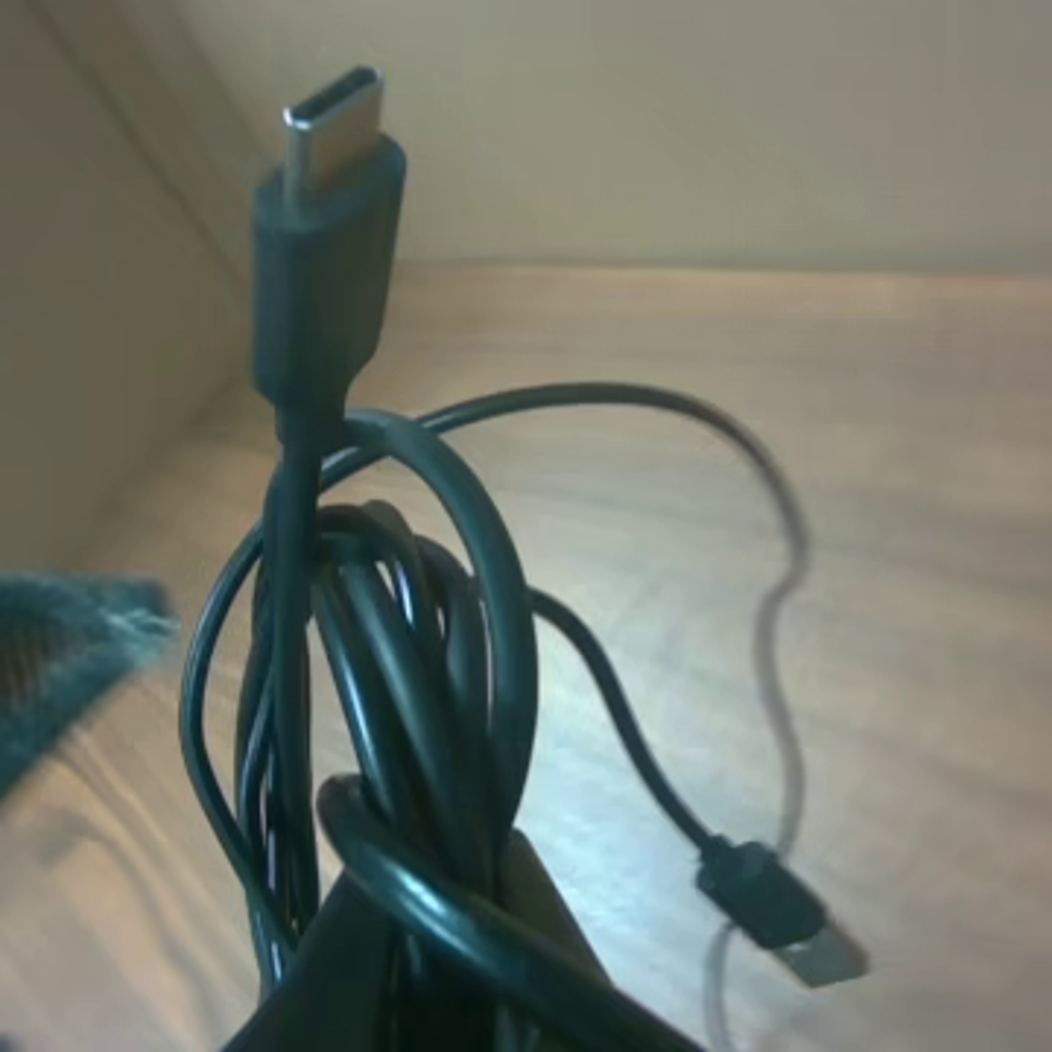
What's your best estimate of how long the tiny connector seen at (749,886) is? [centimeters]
Around 8.1cm, longest side.
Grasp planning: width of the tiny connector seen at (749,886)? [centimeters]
About 3.3cm.
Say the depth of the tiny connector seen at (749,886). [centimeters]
About 43.4cm.
